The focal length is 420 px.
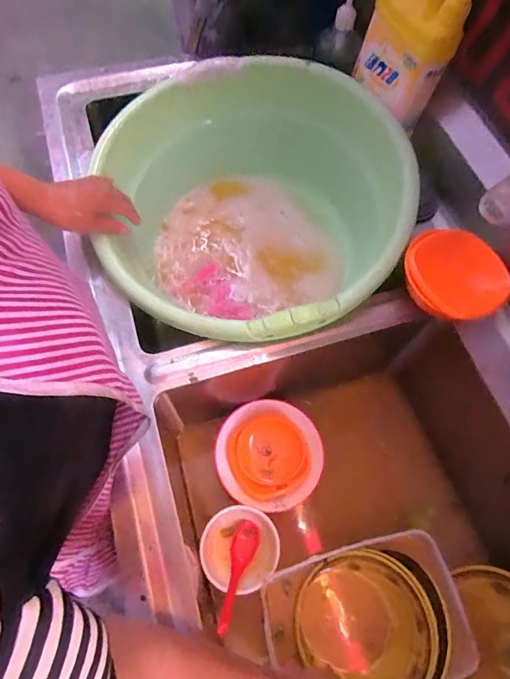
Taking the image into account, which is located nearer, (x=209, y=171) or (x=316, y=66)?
(x=316, y=66)

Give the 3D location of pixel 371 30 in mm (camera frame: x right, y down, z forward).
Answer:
(169, -450, 607)

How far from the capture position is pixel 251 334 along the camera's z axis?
51.5 cm

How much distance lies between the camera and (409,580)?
1.778ft

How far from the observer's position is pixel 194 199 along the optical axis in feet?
2.652

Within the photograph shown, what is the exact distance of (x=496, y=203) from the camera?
442mm

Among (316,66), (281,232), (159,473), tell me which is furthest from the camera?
(281,232)

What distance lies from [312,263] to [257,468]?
1.204 ft

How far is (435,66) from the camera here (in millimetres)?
565

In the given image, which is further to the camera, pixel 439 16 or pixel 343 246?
pixel 343 246

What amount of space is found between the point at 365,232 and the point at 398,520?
0.471m

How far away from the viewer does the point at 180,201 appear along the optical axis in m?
0.812

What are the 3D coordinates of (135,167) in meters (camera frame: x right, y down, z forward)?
(-0.225, -0.324, 0.785)

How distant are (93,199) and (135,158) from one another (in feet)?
0.959

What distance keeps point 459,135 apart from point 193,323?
45.0 cm

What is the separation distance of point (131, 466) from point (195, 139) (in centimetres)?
60.7

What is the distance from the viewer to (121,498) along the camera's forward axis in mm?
447

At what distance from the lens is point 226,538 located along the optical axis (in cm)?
65.0

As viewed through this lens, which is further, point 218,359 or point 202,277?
point 202,277

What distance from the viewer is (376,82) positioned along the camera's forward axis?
2.084 feet

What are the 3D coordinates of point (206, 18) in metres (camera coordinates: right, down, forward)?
(-0.086, -0.567, 0.737)

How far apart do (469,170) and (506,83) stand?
0.110 metres

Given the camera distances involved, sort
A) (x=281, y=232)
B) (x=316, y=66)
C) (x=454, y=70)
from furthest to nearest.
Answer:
(x=281, y=232), (x=316, y=66), (x=454, y=70)
